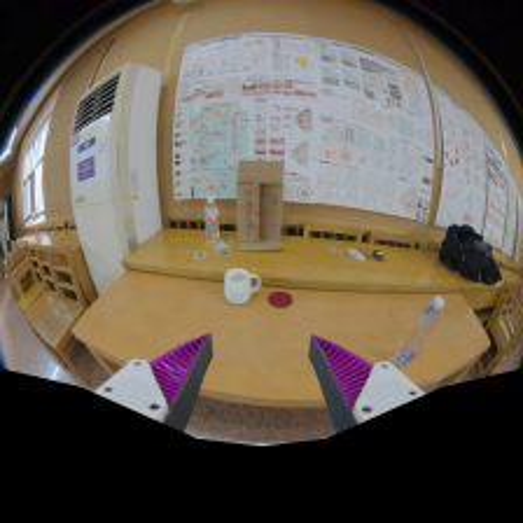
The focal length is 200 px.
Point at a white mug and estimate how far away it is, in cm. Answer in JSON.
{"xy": [239, 286], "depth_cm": 63.9}
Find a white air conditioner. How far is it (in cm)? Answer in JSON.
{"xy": [113, 143], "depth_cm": 62.8}
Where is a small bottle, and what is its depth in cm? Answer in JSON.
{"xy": [421, 332], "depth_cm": 36.9}
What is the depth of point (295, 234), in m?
1.206
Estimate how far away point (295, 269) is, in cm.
81.5
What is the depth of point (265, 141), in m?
0.961
